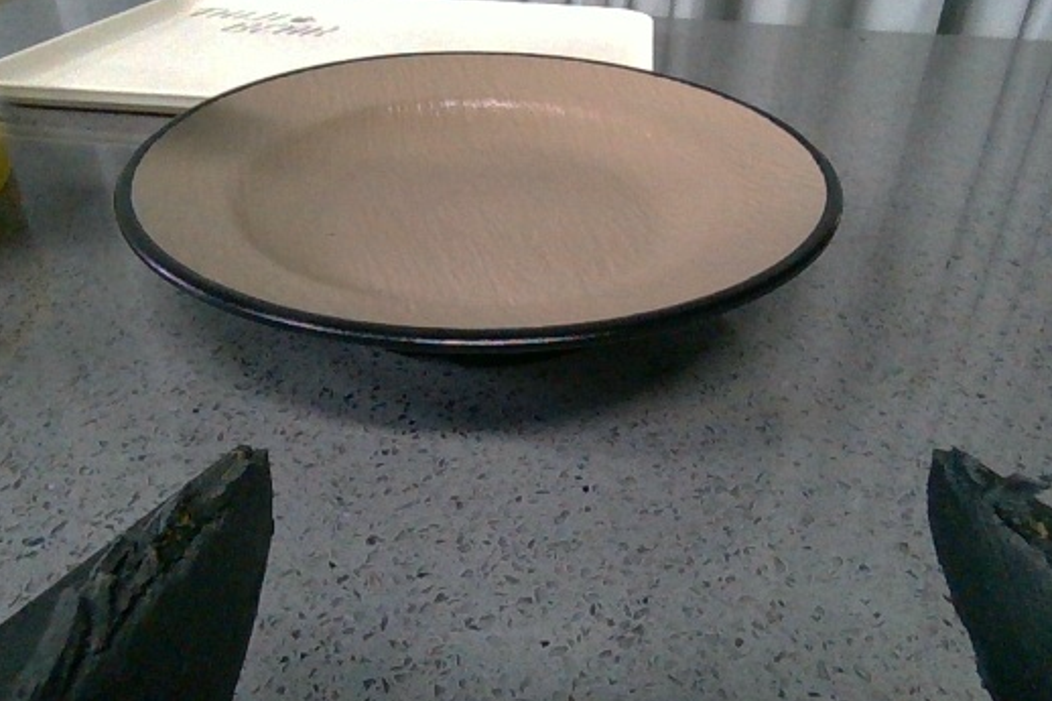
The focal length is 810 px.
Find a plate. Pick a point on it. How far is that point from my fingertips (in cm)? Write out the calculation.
Where the fingertips would meet: at (580, 472), depth ≈ 10.0 cm
Plate: at (405, 200), depth ≈ 29.5 cm
Ahead = object depth − fingertip depth = 29.5 − 10.0 = 19.5 cm
Right of the fingertips ≈ -4.9 cm
Down from the fingertips ≈ -5.5 cm
Distance = √(ahead² + right² + down²) = √(19.5² + (-4.9)² + (-5.5)²) = 20.8 cm
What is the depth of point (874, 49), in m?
0.596
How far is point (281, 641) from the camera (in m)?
0.162
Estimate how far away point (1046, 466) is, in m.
0.211
